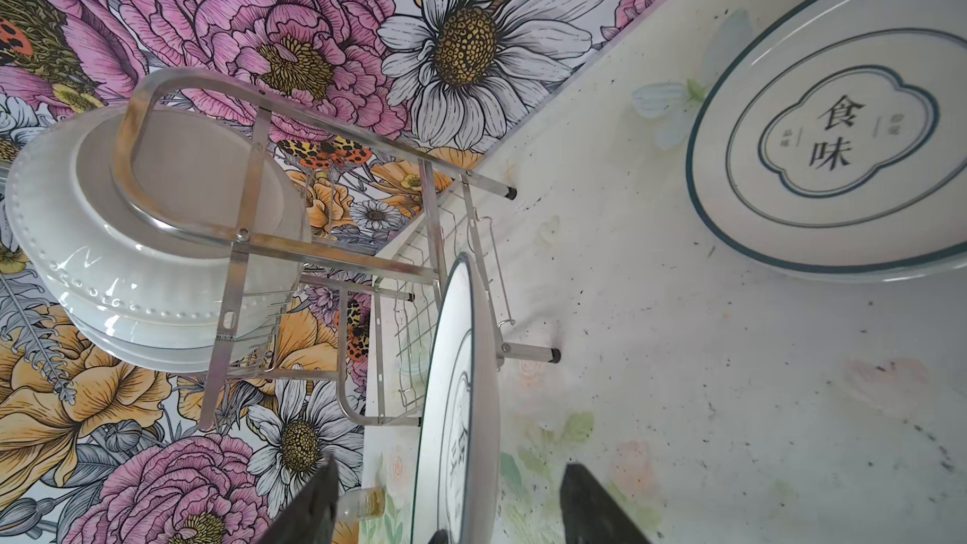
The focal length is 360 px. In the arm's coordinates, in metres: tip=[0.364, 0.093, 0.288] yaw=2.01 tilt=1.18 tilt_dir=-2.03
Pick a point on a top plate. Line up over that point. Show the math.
Top plate: at (829, 152)
Spot straight below the gripper: (788, 440)
Gap right in the picture ~ 0.067 m
Gap up in the picture ~ 0.168 m
Picture right, in the arm's axes = (cos(yaw), sin(yaw)) = (cos(2.01), sin(2.01)) = (-0.425, 0.905)
Picture up, in the arm's axes = (-sin(yaw), cos(yaw)) = (-0.905, -0.425)
Move = gap right * picture right + gap up * picture up = 0.067 * (-0.425, 0.905) + 0.168 * (-0.905, -0.425) = (-0.181, -0.011) m
New position = tip + move = (0.364, 0.093) + (-0.181, -0.011) = (0.183, 0.082) m
Length of the move = sqrt((-0.181)**2 + (-0.011)**2) = 0.181 m
Lined up already (within 0.02 m)? 0.181 >= 0.02, so no
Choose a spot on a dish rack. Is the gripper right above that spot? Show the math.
Dish rack: at (412, 273)
Spot straight below the gripper: (788, 440)
Gap right in the picture ~ -0.199 m
Gap up in the picture ~ 0.137 m
Picture right, in the arm's axes = (cos(yaw), sin(yaw)) = (cos(2.01), sin(2.01)) = (-0.425, 0.905)
Picture up, in the arm's axes = (-sin(yaw), cos(yaw)) = (-0.905, -0.425)
Move = gap right * picture right + gap up * picture up = -0.199 * (-0.425, 0.905) + 0.137 * (-0.905, -0.425) = (-0.039, -0.238) m
New position = tip + move = (0.364, 0.093) + (-0.039, -0.238) = (0.325, -0.145) m
Length of the move = sqrt((-0.039)**2 + (-0.238)**2) = 0.241 m
Lined up (within 0.02 m)? 0.241 >= 0.02, so no
